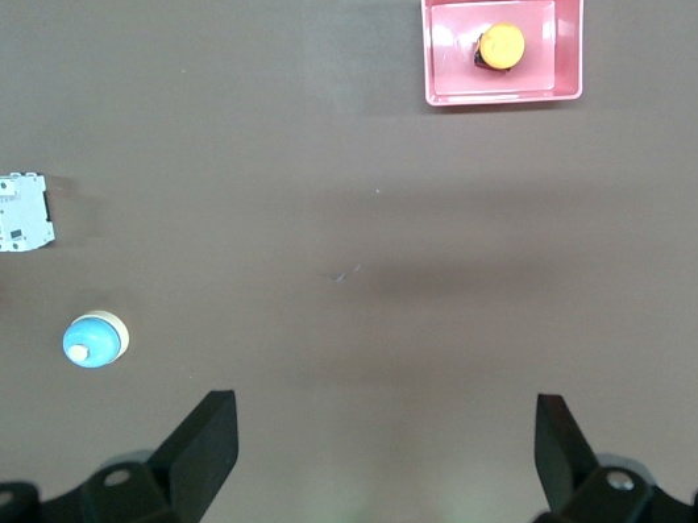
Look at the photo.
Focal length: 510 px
Query: If we only count the gripper's forward direction, how far is the box from the fingertips in millimetres?
Result: 354 millimeters
